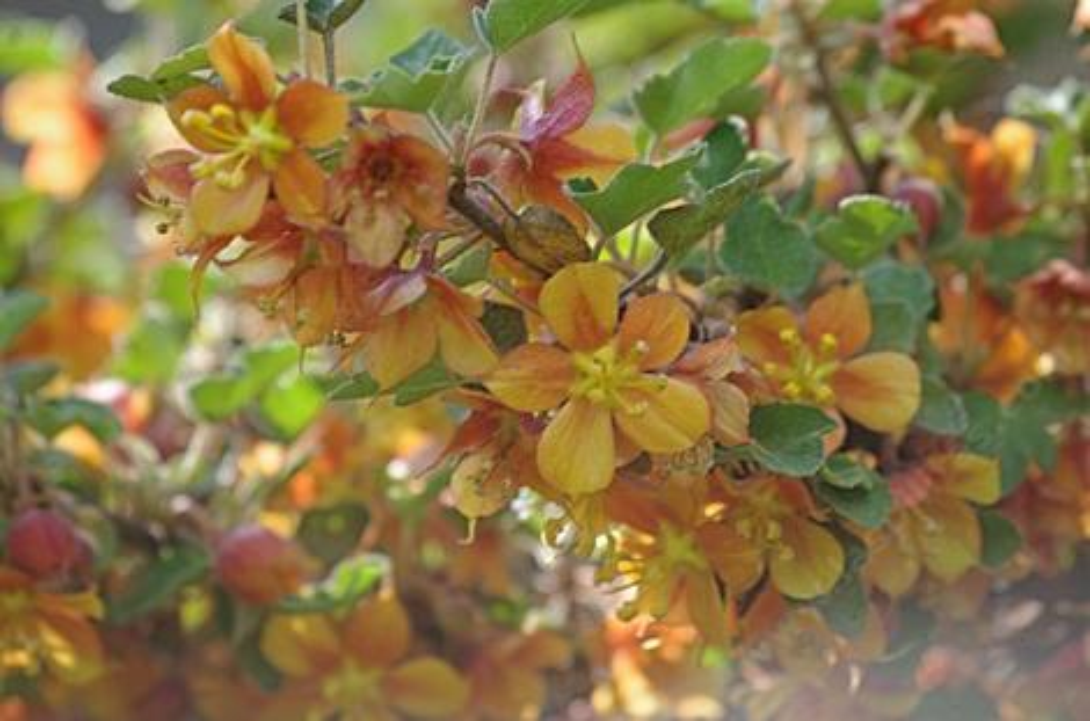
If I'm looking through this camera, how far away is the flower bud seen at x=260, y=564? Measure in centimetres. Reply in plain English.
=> The camera sees the flower bud seen at x=260, y=564 at a depth of 61.9 centimetres.
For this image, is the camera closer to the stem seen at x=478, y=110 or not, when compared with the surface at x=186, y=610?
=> yep
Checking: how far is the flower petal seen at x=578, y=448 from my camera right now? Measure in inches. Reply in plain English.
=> The flower petal seen at x=578, y=448 appears at a camera distance of 19.7 inches.
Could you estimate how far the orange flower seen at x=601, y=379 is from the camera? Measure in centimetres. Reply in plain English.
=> The estimated depth of the orange flower seen at x=601, y=379 from the camera is 50.7 centimetres.
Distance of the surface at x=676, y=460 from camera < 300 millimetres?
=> nope
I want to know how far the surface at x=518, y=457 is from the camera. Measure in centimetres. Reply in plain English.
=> The surface at x=518, y=457 sits 51.9 centimetres from the camera.
